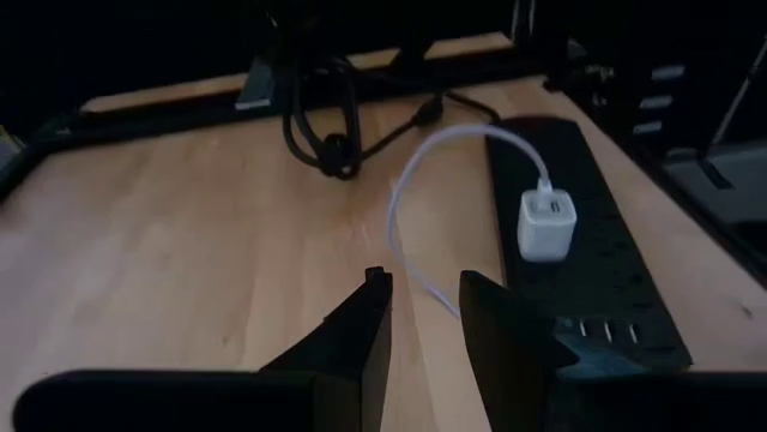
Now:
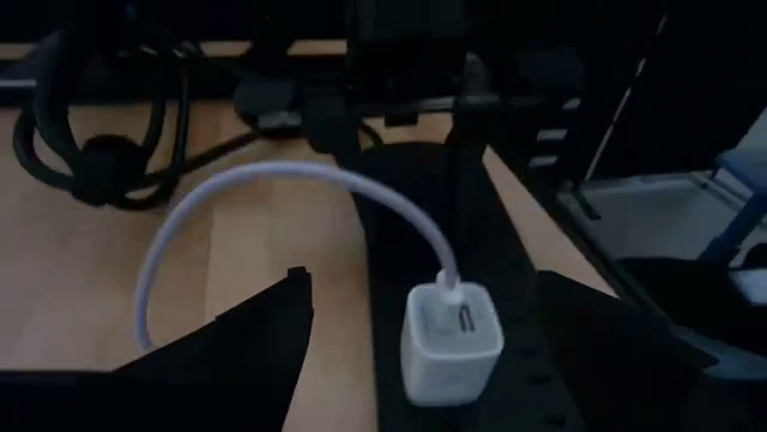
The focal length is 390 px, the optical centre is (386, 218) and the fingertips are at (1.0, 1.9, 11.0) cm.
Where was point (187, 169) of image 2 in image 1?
[366, 155]
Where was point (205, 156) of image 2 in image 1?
[379, 144]
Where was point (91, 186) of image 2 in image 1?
[331, 164]
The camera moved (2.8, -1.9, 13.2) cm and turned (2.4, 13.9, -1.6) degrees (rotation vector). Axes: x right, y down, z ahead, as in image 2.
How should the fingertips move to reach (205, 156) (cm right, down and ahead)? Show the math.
Match in image 1: (379, 144)
Lens distortion: small
Without the rotation = (379, 144) rotated by (-2.4, -13.9, 1.6) degrees = (284, 157)
Parallax in x = 284 - 205 = 79 px
Pixels from centre = 284 - 386 = -102 px
Depth = (focal length × move right - pixels from centre × move ahead) / parallax = (390 × 2.8 - (-102) × 13.2) / 79 = (1092 - (-1346.4)) / 79 = 2438.4 / 79 = 30.9 cm
Right of the camera ≈ -14.5 cm
Down from the camera ≈ -5.0 cm
From the fingertips = (right, down, depth) - fingertips = (-14.5, -5.0, 30.9) - (1.0, 1.9, 11.0) = (-15.5, -6.9, 19.9) cm
Would closing now pinch that exact spot? no
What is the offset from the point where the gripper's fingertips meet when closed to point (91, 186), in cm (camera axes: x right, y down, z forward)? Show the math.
Match in image 1: (331, 164)
Lens distortion: small
Without the rotation = (331, 164) rotated by (-2.4, -13.9, 1.6) degrees = (231, 175)
Parallax in x = 231 - 91 = 140 px
Pixels from centre = 231 - 386 = -155 px
Depth = (focal length × move right - pixels from centre × move ahead) / parallax = (390 × 2.8 - (-155) × 13.2) / 140 = (1092 - (-2046)) / 140 = 3138 / 140 = 22.4 cm
Right of the camera ≈ -17.2 cm
Down from the camera ≈ -1.9 cm
From the fingertips = (right, down, depth) - fingertips = (-17.2, -1.9, 22.4) - (1.0, 1.9, 11.0) = (-18.2, -3.8, 11.4) cm
Would closing now pinch that exact spot? no
